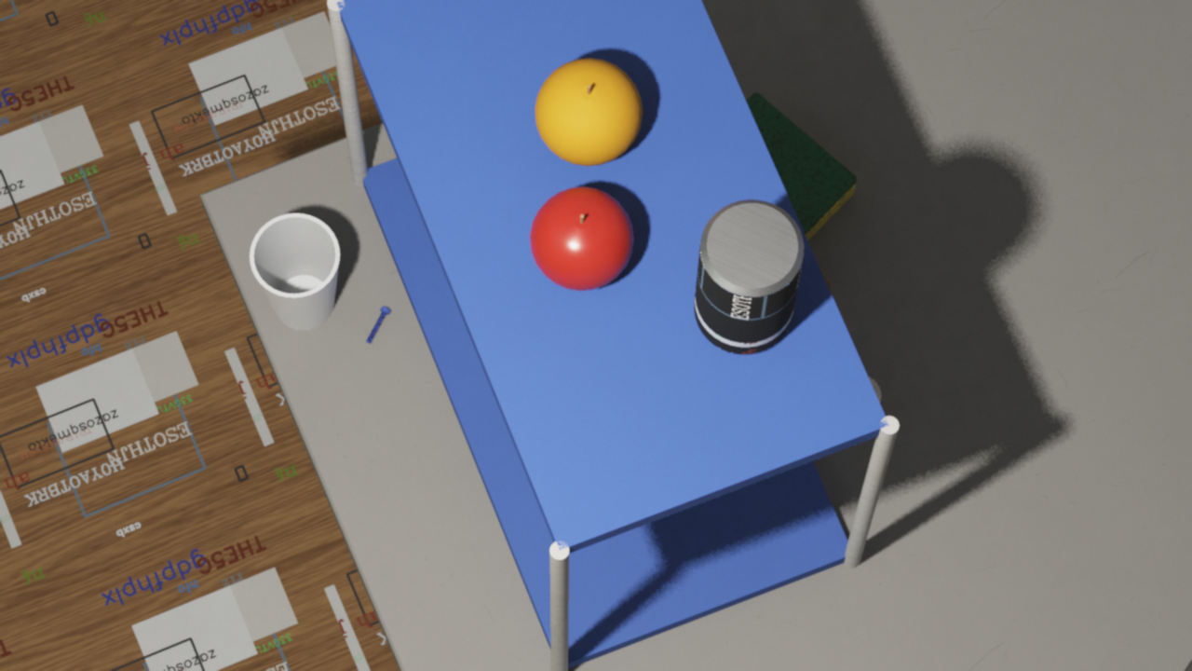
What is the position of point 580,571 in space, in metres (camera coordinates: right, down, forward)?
(-0.011, 0.174, 2.697)

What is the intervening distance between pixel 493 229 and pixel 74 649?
3.932 ft

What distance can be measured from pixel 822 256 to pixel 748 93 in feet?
0.478

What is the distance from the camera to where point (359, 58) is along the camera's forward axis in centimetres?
249.1

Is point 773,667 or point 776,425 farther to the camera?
point 773,667

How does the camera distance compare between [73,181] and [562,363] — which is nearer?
[562,363]

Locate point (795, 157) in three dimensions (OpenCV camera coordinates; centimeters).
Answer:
(15.3, -13.6, 279.3)

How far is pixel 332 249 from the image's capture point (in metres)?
2.702

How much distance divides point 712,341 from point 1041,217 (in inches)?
19.06

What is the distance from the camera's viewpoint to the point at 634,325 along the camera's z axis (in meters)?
2.430

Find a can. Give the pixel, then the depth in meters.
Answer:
(748, 276), 2.312 meters

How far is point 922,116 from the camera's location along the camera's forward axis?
9.307 ft

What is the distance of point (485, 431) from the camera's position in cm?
273.2

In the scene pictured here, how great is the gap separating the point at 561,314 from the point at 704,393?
110mm

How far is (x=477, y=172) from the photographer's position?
97.03 inches

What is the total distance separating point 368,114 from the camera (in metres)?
3.691

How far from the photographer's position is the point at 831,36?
2.858 meters

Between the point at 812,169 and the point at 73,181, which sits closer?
the point at 812,169
